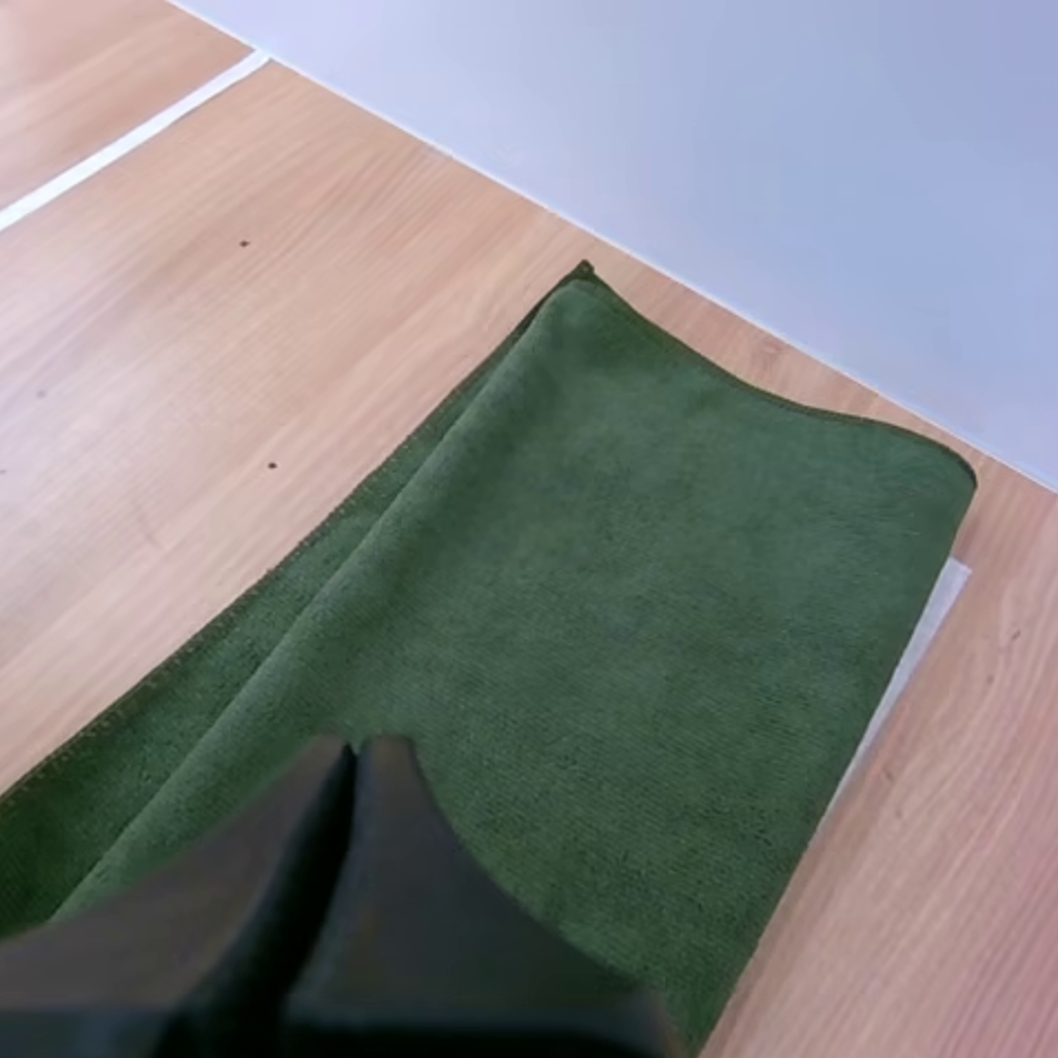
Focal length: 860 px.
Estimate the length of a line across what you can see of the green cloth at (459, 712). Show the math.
Physical size ≈ 21.1 cm
Edge pixels: (304, 542), (724, 1002)
Size in pixels = sqrt((724 - 304)^2 + (1002 - 542)^2) = 623 px
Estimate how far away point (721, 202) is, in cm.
36.4
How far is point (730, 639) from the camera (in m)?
0.315
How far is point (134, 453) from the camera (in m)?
0.353
